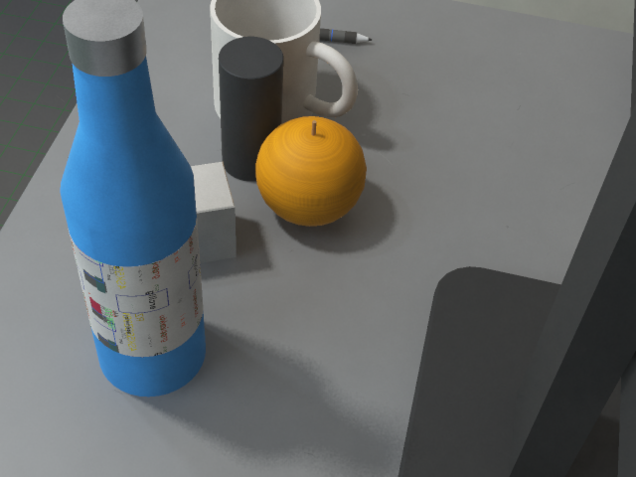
In this picture, how far from the camera is the surface at [332, 34]? Reply in plain English.
71.6 cm from the camera.
Can you measure the cylinder near [248, 100] to the bottle near [130, 209]? Reply in plain English.
The distance is about 18.1 cm.
Going by depth from the camera, is the bottle near [130, 209] the nearer one relative to the cylinder near [248, 100]?
yes
The surface at [588, 50] or the surface at [87, 302]: which one is farther away from the camera? Reply in plain English.
It's the surface at [588, 50].
Kindly provide the distance between the surface at [238, 162] and the surface at [87, 302]. Reply in plain English.
Looks like 17.3 cm.
